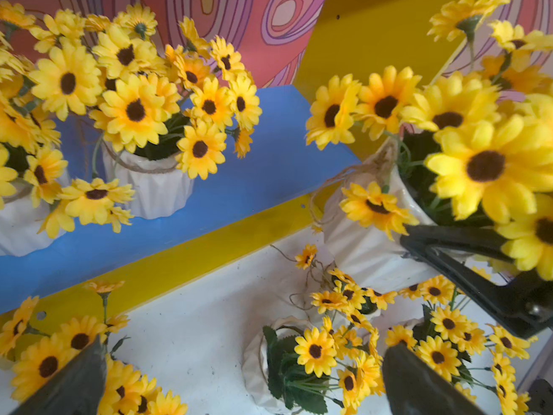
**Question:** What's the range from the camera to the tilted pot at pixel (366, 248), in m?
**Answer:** around 0.210 m

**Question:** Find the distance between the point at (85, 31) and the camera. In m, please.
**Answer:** around 0.194 m

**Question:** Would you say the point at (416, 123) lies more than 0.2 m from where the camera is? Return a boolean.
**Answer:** false

